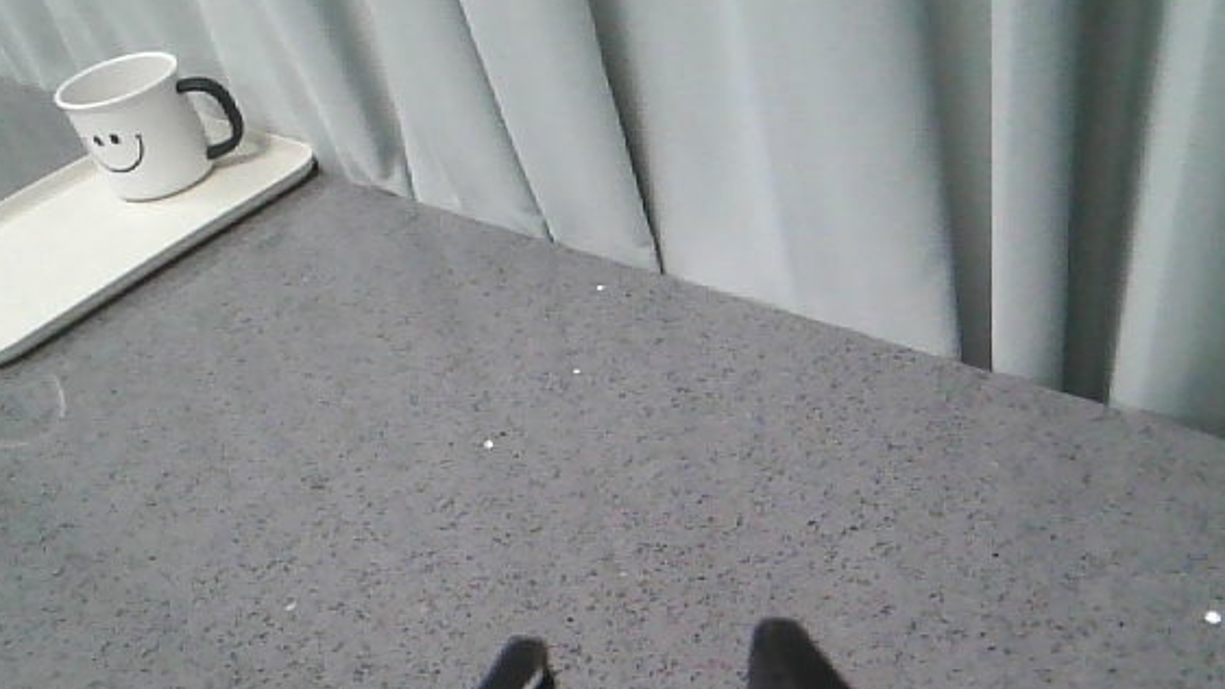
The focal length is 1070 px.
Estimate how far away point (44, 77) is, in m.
1.085
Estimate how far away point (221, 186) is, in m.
0.840
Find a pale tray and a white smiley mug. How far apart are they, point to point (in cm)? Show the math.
Pale tray: at (55, 247), depth ≈ 81.7 cm
White smiley mug: at (134, 116), depth ≈ 79.9 cm
Gap in the image plane ≈ 11.6 cm
Depth gap = 81.7 − 79.9 = 1.8 cm
Straight-line distance = √(gap in the image plane² + depth gap²) = √(11.6² + 1.8²) = 11.7 cm
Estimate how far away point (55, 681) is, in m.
0.500
